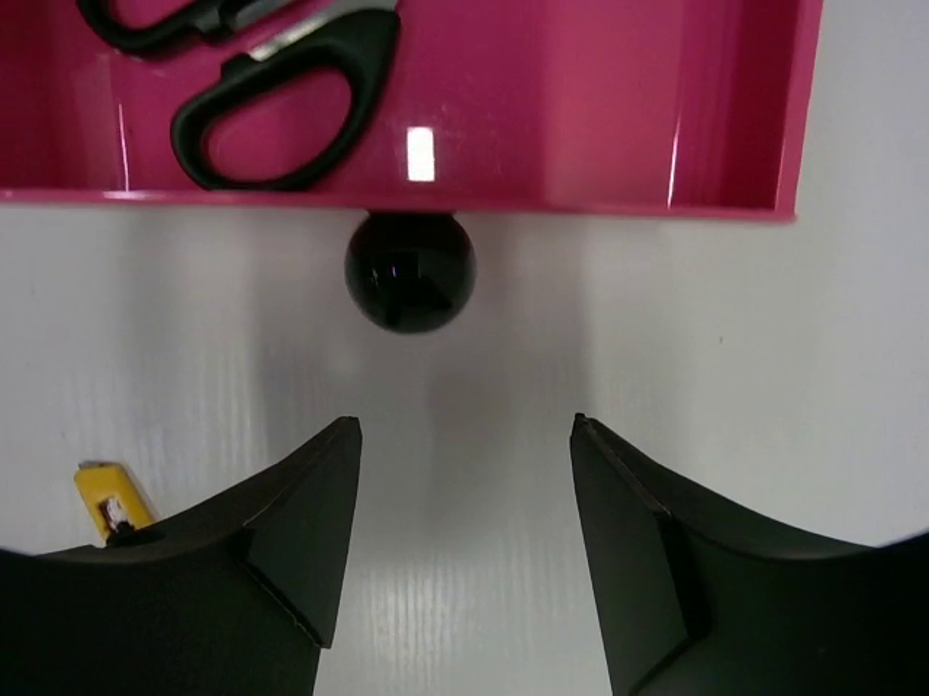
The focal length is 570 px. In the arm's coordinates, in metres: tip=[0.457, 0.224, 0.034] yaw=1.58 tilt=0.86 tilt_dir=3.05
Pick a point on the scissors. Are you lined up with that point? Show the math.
Scissors: at (350, 36)
Where the gripper would land if lowered straight down: (450, 417)
Gap right in the image ≈ -0.028 m
Gap up in the image ≈ 0.098 m
Image right, in the arm's axes = (cos(yaw), sin(yaw)) = (cos(1.58), sin(1.58)) = (-0.009, 1.000)
Image up, in the arm's axes = (-sin(yaw), cos(yaw)) = (-1.000, -0.009)
Move = gap right × image right + gap up × image up = -0.028 × (-0.009, 1.000) + 0.098 × (-1.000, -0.009) = (-0.098, -0.029) m
New position = tip + move = (0.457, 0.224) + (-0.098, -0.029) = (0.359, 0.195) m
Length of the move = √((-0.098)² + (-0.029)²) = 0.102 m
Lined up (within 0.02 m)? 0.102 ≥ 0.02, so no
